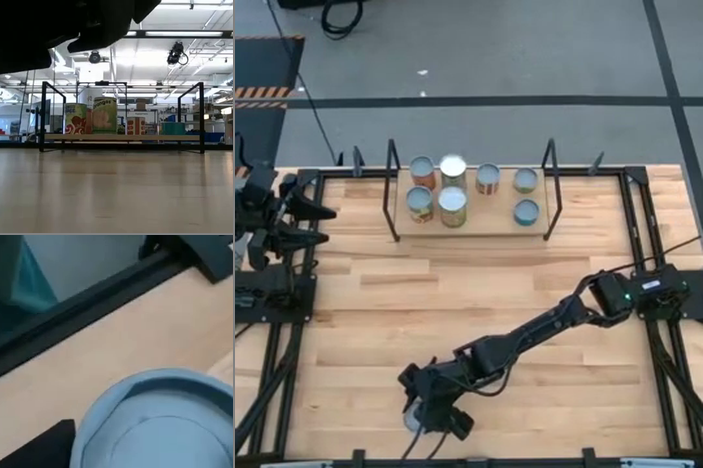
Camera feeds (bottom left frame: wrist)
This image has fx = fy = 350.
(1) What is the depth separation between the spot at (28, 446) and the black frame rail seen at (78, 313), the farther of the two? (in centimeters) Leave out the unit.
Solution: 12.0
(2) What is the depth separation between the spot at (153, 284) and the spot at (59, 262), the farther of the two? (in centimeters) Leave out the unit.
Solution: 81.5
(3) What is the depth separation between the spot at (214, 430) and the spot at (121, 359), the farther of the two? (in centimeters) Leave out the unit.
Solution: 7.8
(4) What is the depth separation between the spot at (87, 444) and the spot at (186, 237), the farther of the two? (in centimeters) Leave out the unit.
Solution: 13.7
